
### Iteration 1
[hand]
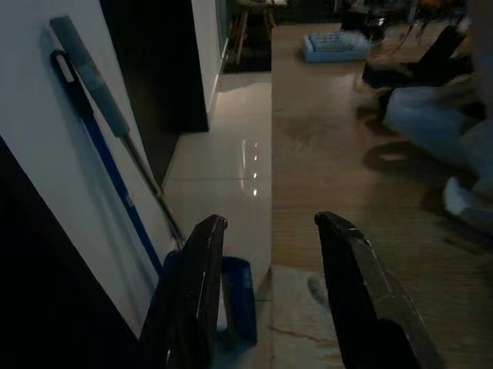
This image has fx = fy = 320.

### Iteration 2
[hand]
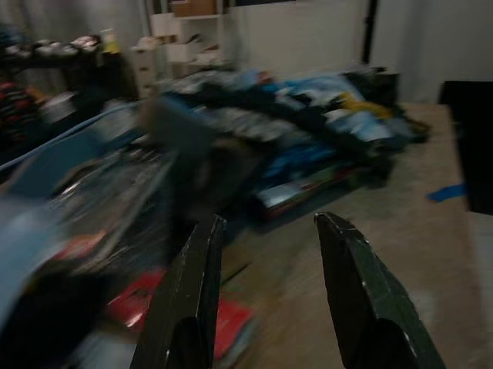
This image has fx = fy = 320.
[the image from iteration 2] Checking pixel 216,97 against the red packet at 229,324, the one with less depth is the red packet at 229,324.
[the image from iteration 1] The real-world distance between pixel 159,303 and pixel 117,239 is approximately 657 millimeters.
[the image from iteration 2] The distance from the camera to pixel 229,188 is 293 millimeters.
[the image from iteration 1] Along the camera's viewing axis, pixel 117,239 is 667 millimeters out.
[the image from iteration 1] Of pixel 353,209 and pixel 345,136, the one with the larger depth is pixel 345,136.
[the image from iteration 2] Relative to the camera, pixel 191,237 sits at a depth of 90 millimeters.
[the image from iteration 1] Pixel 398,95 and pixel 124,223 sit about 619 millimeters from each other.
